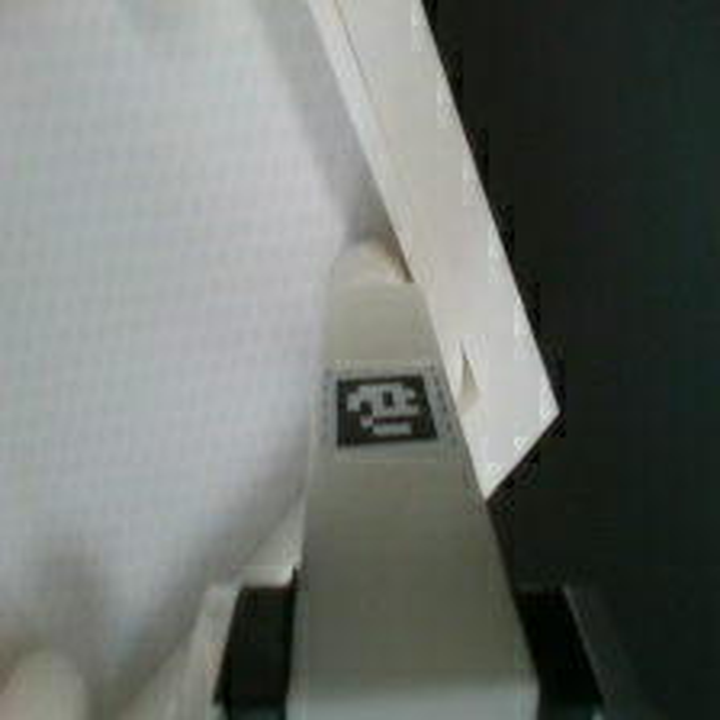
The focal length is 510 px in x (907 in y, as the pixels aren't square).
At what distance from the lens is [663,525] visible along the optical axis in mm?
223

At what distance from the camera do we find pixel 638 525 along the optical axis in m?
0.222

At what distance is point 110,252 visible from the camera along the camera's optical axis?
0.608ft

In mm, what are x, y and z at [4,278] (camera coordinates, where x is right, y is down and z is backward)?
(-131, -16, -185)

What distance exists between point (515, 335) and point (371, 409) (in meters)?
0.093

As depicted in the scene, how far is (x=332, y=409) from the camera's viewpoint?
9.3 cm

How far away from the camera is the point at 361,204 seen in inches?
7.35

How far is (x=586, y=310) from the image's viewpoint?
0.202m

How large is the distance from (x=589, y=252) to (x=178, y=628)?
0.188m

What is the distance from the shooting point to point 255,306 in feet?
0.629

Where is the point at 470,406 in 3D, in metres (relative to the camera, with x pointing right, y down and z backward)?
(0.037, 0.010, -0.176)

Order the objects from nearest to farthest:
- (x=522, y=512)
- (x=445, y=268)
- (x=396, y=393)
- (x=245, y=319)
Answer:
(x=396, y=393), (x=445, y=268), (x=245, y=319), (x=522, y=512)

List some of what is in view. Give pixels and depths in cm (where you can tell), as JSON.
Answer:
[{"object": "tabletop", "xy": [162, 290], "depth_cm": 18.9}, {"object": "leg", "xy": [393, 483]}]

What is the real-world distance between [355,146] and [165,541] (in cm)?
11.8

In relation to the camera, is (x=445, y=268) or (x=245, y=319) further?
(x=245, y=319)

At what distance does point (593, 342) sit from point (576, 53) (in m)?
0.064

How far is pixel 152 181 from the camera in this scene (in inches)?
7.15

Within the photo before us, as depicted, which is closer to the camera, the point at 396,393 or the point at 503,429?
the point at 396,393
